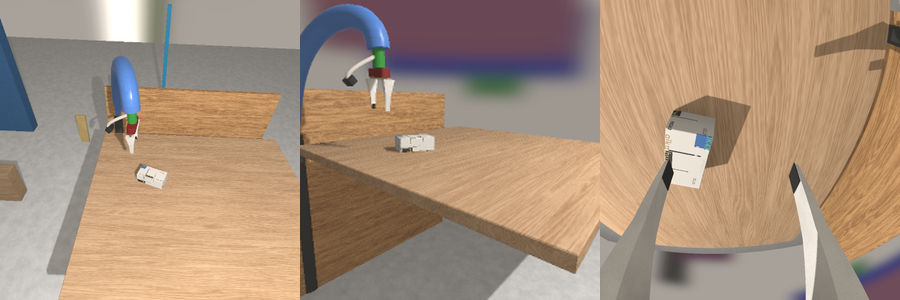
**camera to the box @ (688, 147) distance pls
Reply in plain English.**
Approximately 228 mm.

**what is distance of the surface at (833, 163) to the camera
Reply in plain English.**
Looks like 376 mm.

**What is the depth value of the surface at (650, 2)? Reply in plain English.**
Its depth is about 124 mm.

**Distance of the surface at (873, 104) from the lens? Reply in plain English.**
Around 409 mm.

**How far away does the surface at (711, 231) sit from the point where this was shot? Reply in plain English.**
Around 595 mm.

